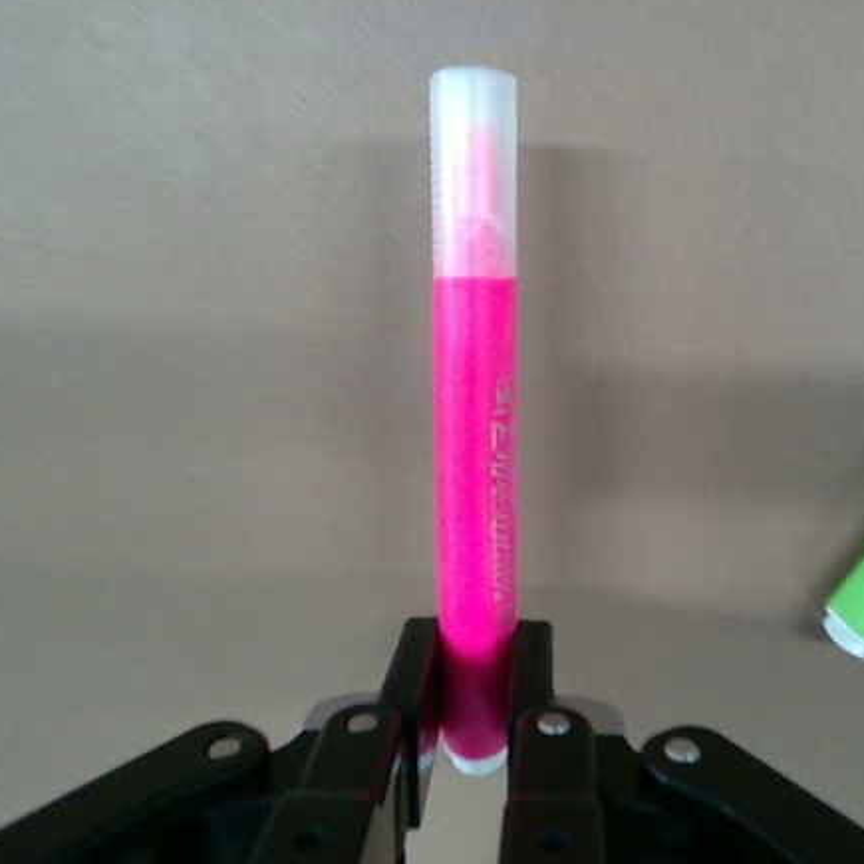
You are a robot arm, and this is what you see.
Edge to edge, how wide is the pen? (in millimetres) Format: JSON Answer: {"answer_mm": 16}
What's the span of the pen along its longest direction? (in millimetres) Format: JSON Answer: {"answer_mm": 132}
